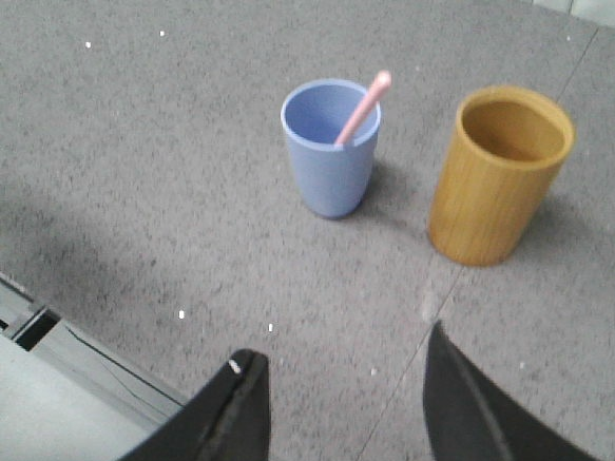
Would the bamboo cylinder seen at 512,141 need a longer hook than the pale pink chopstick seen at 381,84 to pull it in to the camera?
yes
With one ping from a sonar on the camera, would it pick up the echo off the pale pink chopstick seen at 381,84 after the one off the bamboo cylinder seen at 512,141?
no
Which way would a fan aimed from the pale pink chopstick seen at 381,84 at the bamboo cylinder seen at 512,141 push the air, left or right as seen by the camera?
right
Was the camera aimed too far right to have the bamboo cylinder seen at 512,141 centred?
no
